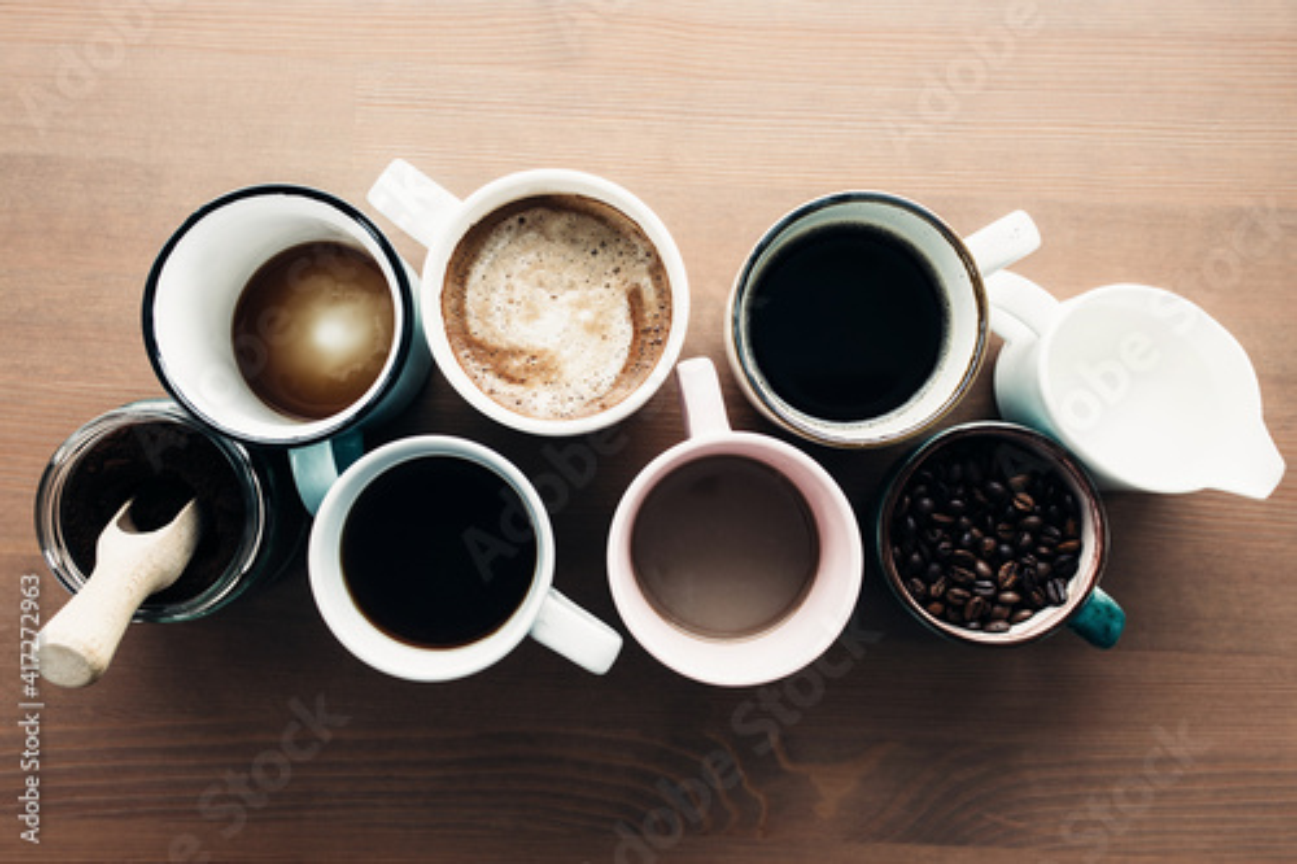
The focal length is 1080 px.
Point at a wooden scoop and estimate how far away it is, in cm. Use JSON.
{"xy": [115, 595], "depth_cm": 33.4}
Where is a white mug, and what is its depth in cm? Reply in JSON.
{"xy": [211, 307], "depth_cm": 36.4}
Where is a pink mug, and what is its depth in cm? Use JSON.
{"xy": [732, 551], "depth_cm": 39.5}
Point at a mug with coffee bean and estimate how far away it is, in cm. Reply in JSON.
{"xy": [997, 538], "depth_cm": 39.3}
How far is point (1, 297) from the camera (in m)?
0.419
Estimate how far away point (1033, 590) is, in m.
0.388
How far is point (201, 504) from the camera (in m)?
0.380
